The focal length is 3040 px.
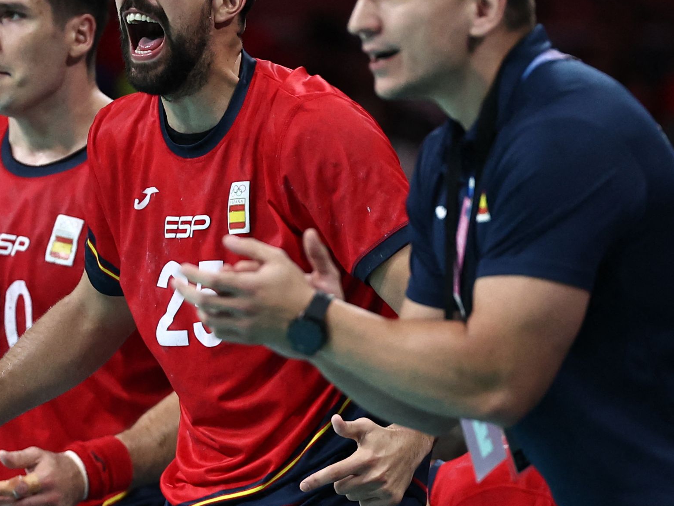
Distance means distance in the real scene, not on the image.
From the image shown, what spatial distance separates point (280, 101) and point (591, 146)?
2.48m

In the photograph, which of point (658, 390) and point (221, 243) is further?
point (221, 243)

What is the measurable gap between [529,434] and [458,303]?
0.97 feet

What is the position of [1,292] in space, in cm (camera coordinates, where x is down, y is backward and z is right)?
(12, -938, -104)

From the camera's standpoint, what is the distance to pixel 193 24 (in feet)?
26.5

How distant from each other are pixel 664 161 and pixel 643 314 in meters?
0.29

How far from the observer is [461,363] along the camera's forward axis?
5.36m

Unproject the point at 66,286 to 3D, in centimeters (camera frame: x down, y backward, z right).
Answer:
(10, -928, -83)

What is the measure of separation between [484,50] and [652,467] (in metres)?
0.88

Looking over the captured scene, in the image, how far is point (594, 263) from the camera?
5479 mm

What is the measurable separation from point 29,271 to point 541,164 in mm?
4044

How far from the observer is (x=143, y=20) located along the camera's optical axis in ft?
26.7

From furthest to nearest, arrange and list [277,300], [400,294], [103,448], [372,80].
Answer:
[372,80], [103,448], [400,294], [277,300]

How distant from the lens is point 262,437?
306 inches

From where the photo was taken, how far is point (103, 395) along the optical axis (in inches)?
366

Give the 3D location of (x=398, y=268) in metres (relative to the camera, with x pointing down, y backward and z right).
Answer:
(0.04, -7.34, 0.15)

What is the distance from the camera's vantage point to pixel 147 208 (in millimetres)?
8172

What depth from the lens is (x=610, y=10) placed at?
28.9 m

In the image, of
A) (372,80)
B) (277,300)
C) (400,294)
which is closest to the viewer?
(277,300)

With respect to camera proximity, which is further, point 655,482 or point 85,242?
point 85,242

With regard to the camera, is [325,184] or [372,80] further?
[372,80]

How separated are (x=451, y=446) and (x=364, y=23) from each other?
13.9ft

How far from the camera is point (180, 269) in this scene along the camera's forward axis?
19.3ft
